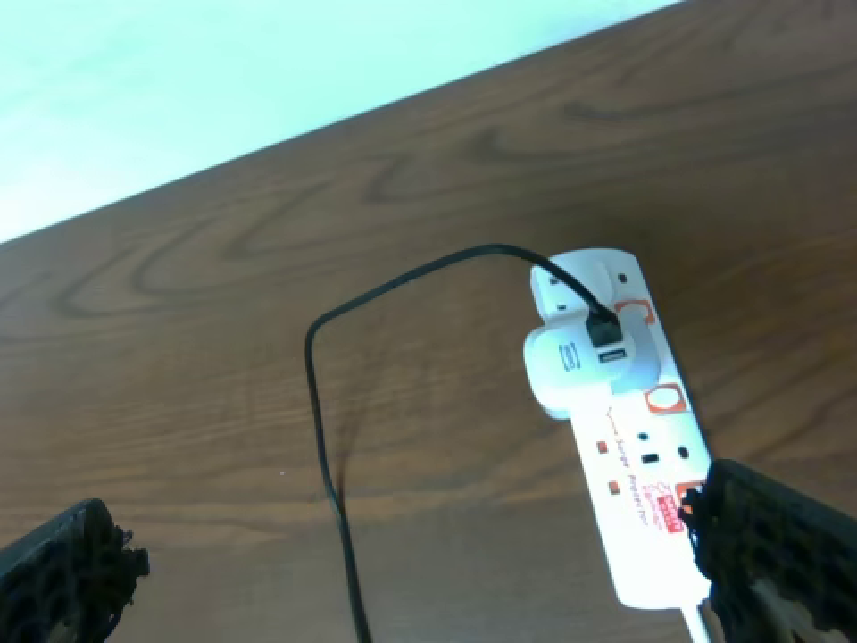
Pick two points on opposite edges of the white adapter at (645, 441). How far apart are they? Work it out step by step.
Real size ≈ 6.6 cm
Edge pixels: (583, 465), (697, 423)
Size in pixels = sqrt((697 - 583)^2 + (465 - 423)^2) = 121 px
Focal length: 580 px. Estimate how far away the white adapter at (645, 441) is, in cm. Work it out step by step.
Distance = focal length * real size / size in pixels = 580 * 6.6 / 121 = 31.6 cm
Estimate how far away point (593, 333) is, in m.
0.314
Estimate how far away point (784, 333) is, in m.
0.342
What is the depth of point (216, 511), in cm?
41.1
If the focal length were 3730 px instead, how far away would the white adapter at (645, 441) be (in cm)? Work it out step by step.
Distance = focal length * real size / size in pixels = 3730 * 6.6 / 121 = 203.5 cm
